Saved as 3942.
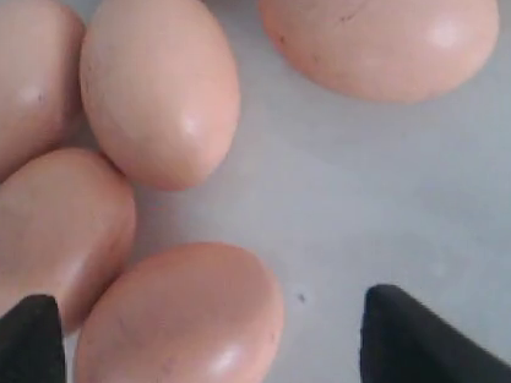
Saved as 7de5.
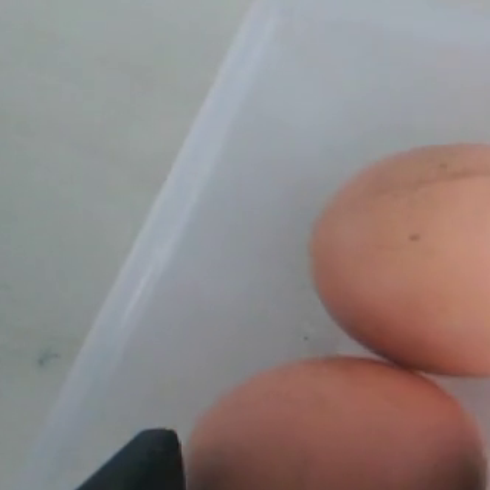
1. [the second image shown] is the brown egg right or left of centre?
Right
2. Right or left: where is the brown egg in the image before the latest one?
Left
